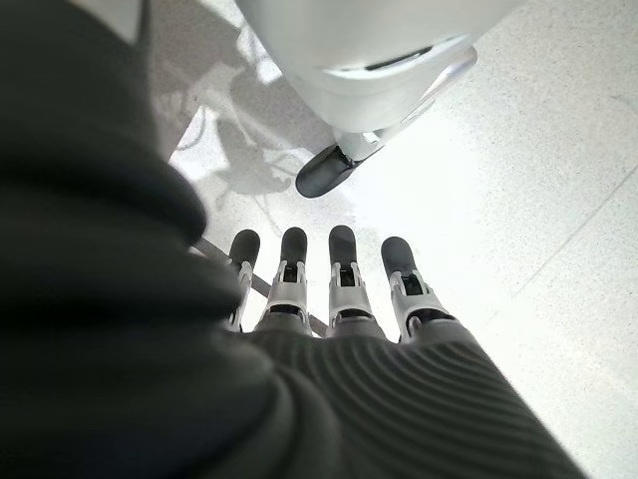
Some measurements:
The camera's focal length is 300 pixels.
What is the depth value of the pale speckled floor seen at (518, 200)? Round it. Spell it out.
Answer:
Fifty-one centimetres.
